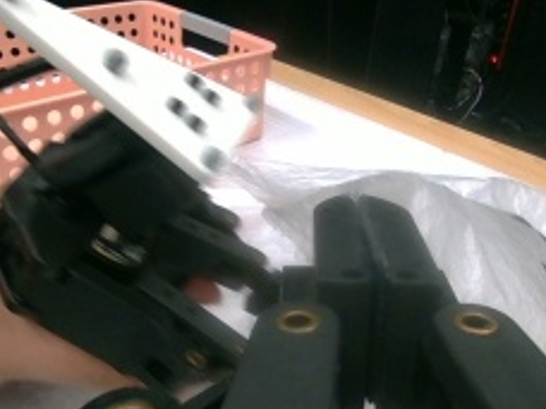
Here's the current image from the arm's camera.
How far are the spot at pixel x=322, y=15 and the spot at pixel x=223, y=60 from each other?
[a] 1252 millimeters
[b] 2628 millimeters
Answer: [a]
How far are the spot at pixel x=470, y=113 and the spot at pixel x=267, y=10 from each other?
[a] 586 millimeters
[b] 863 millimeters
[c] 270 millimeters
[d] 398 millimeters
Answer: [b]
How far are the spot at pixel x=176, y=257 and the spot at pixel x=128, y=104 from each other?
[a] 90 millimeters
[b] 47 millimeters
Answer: [a]
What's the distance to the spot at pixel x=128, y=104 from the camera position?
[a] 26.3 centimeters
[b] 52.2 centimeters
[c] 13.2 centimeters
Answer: [c]
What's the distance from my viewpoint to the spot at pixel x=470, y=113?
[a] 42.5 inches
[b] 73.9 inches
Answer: [b]
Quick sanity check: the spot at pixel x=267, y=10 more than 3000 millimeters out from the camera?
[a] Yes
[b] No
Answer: [b]
